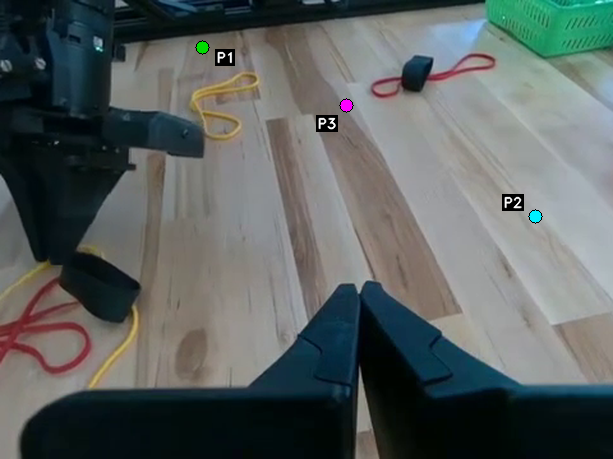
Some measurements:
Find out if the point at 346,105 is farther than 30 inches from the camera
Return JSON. {"answer": false}
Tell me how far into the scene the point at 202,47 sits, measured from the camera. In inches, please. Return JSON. {"answer_in": 19.8}
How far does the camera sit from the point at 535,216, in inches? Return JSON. {"answer_in": 11.1}
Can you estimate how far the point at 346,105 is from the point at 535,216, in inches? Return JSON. {"answer_in": 7.8}
